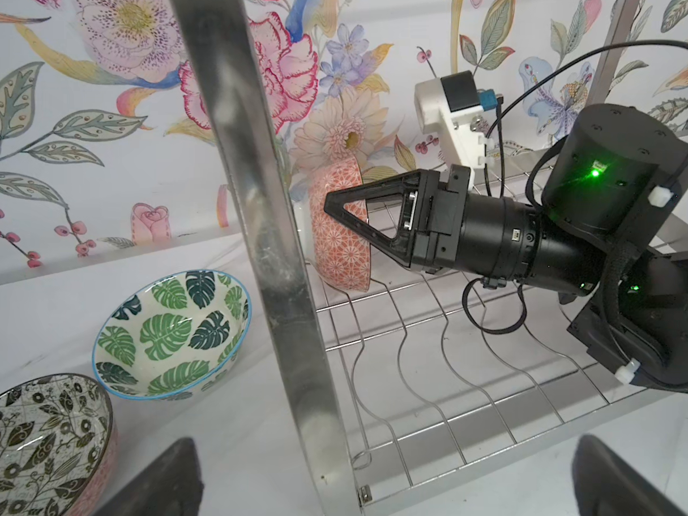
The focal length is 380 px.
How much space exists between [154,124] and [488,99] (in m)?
0.372

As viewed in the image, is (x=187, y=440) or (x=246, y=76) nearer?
(x=187, y=440)

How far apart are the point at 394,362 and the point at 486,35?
409mm

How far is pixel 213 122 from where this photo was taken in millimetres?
132

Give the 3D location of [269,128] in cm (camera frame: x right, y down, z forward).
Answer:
(-2.5, -4.3, 13.8)

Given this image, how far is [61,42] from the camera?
1.304 ft

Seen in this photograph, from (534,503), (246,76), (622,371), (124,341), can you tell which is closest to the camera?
(246,76)

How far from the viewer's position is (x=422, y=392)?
0.323m

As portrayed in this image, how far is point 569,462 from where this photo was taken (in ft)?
0.891

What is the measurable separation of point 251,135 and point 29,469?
323mm

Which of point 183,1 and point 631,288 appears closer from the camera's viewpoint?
point 183,1

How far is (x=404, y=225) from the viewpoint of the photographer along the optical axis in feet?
0.866

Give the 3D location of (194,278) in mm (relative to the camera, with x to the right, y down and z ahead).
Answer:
(-138, 17, 381)

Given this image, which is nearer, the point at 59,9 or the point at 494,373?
the point at 494,373

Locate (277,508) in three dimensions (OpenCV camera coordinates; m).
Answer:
(-0.044, 0.163, 0.279)

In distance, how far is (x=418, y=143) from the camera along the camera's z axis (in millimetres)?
541

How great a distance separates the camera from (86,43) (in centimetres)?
40.2

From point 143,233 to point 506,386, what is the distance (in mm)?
474

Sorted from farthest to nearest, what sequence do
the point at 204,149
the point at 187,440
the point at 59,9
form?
the point at 204,149
the point at 59,9
the point at 187,440

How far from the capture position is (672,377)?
0.198 m

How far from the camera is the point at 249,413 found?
33.1cm

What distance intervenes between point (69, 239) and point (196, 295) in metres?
0.247

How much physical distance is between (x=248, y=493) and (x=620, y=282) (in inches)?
11.39
